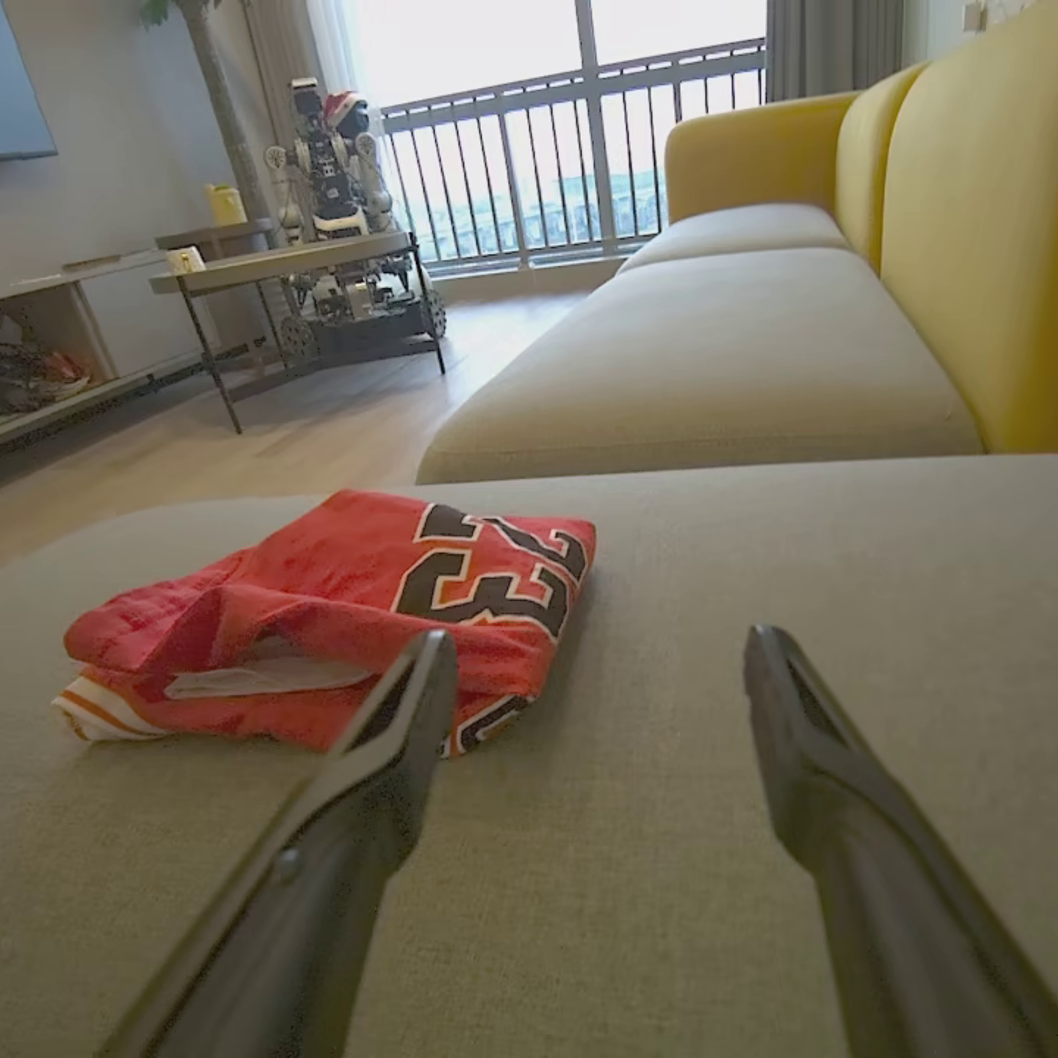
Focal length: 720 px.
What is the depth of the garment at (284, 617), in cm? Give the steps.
Real size: about 19.3 cm
Edges: (91, 610), (563, 629)
Apparent size = sqrt((563 - 91)^2 + (629 - 610)^2) = 472 px
Distance from the camera = focal length * real size / apparent size = 720 * 19.3 / 472 = 29.4 cm
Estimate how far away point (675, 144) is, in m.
2.632
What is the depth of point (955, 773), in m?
0.230
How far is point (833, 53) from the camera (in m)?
3.027
